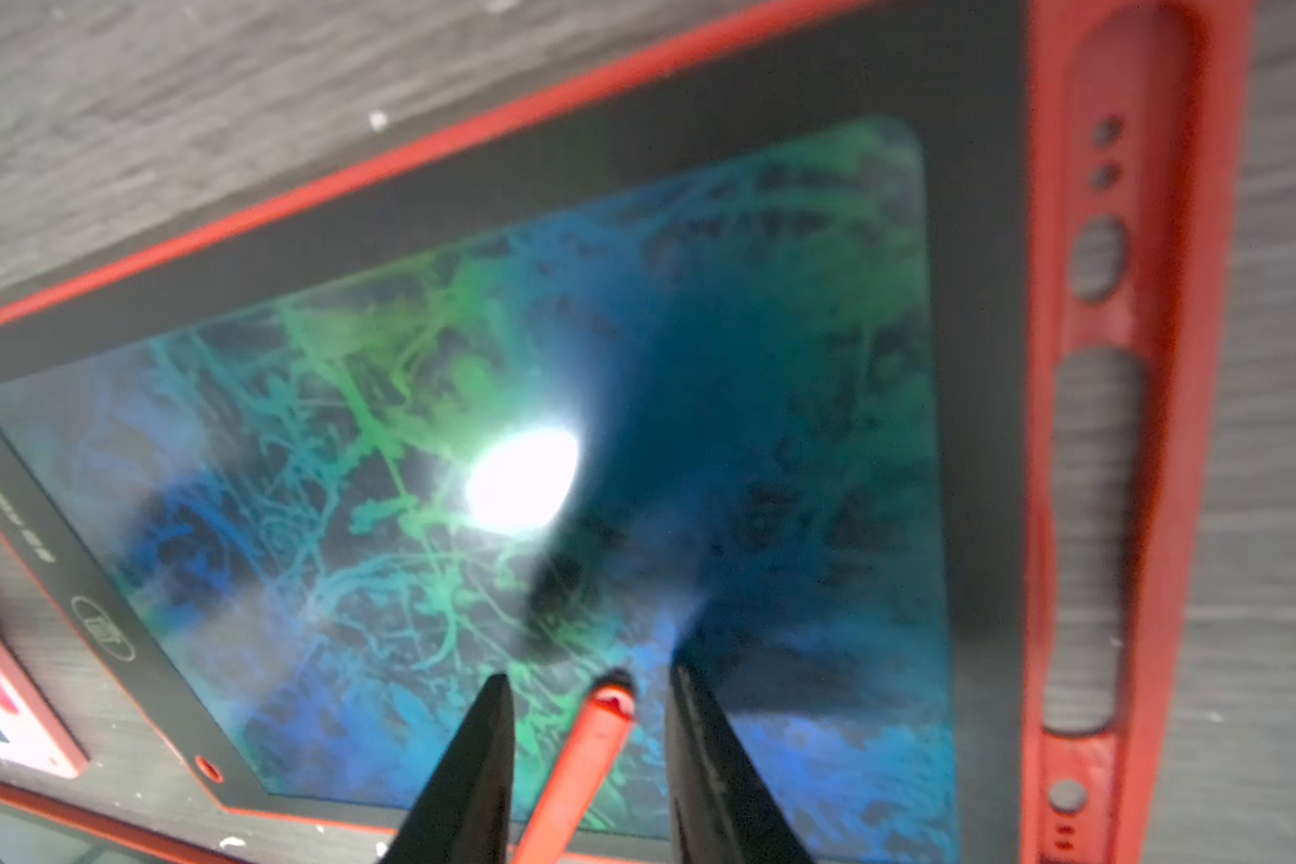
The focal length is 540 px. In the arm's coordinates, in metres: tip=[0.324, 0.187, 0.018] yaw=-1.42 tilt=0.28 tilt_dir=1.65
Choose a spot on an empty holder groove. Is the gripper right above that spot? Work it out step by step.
Empty holder groove: at (1093, 529)
Where the gripper would land: (621, 677)
Gap right in the picture ~ 0.060 m
Gap up in the picture ~ 0.043 m
Picture right, in the arm's axes = (cos(yaw), sin(yaw)) = (cos(-1.42), sin(-1.42)) = (0.150, -0.989)
Picture up, in the arm's axes = (-sin(yaw), cos(yaw)) = (0.989, 0.150)
Move = gap right * picture right + gap up * picture up = 0.060 * (0.150, -0.989) + 0.043 * (0.989, 0.150) = (0.052, -0.053) m
New position = tip + move = (0.324, 0.187) + (0.052, -0.053) = (0.376, 0.134) m
Distance to move = sqrt(0.052**2 + (-0.053)**2) = 0.074 m
Lined up (within 0.02 m)? 0.074 >= 0.02, so no
